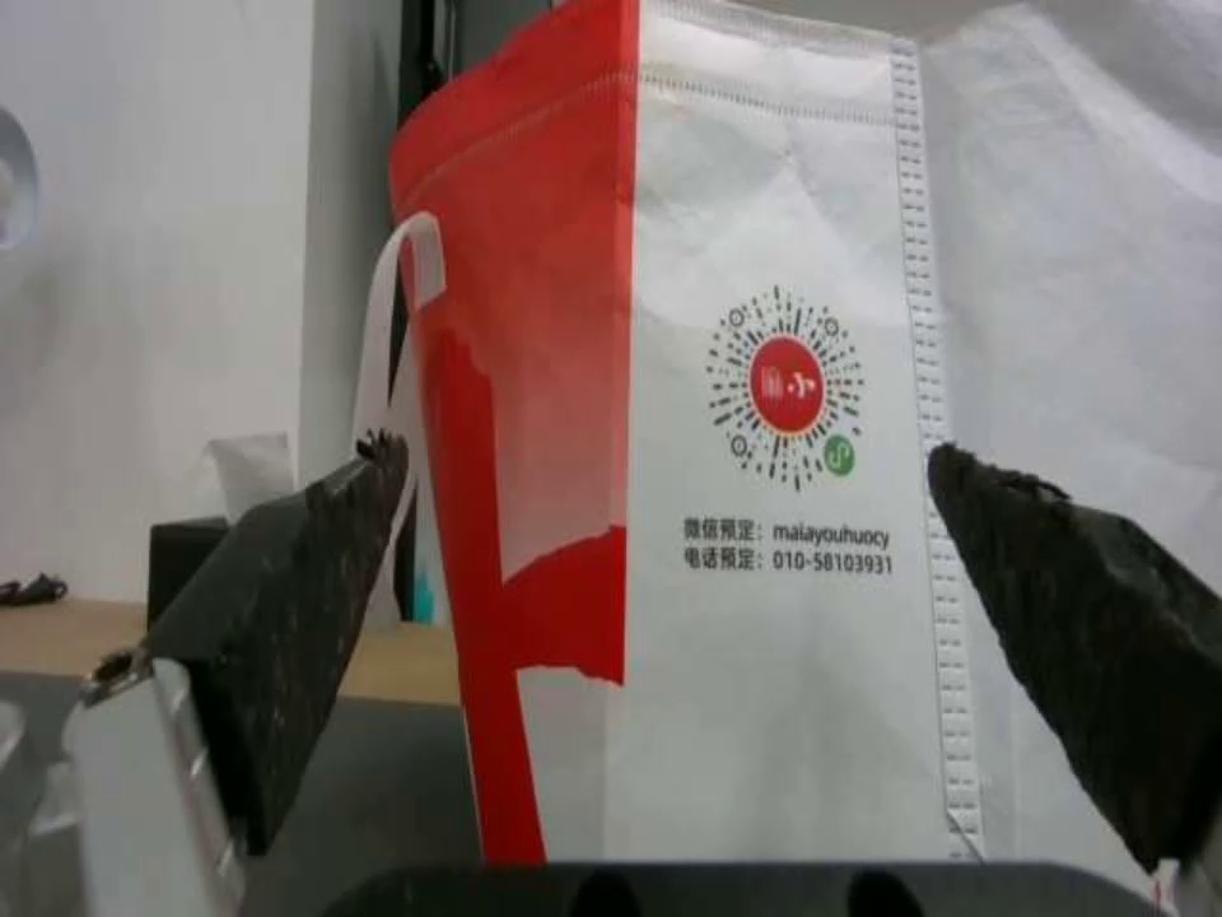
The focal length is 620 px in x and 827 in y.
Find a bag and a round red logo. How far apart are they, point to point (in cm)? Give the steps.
Bag: pixel (668, 403), depth: about 18.2 cm
Round red logo: pixel (787, 373), depth: about 18.4 cm
Offset in the image plane: about 3.6 cm
Depth offset = 18.4 - 18.2 = 0.2 cm
Straight-line distance = sqrt(offset in the image plane^2 + depth offset^2) = sqrt(3.6^2 + 0.2^2) = 3.6 cm
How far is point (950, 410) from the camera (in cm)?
18.5
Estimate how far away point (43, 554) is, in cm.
85.4
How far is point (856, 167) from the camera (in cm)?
19.9
